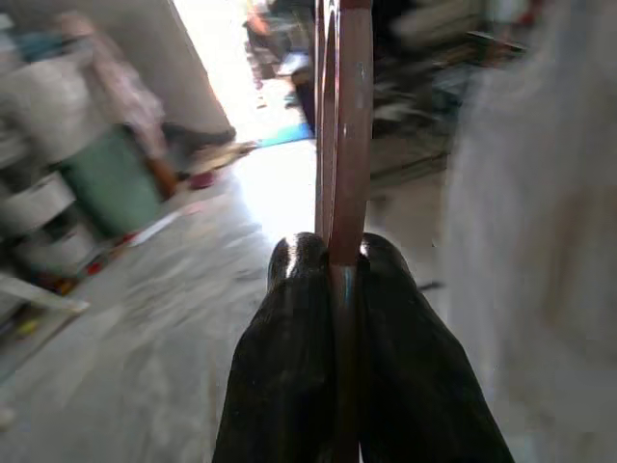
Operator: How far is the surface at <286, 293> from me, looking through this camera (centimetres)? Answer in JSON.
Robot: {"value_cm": 7.1}
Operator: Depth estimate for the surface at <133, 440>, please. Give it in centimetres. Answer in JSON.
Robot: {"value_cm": 102.1}
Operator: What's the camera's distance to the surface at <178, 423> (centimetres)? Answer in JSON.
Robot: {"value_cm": 102.2}
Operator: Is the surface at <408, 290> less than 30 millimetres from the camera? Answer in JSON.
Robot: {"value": false}
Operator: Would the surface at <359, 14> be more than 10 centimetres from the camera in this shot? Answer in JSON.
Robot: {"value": false}
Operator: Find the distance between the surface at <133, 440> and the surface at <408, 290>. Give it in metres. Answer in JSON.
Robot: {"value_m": 1.192}
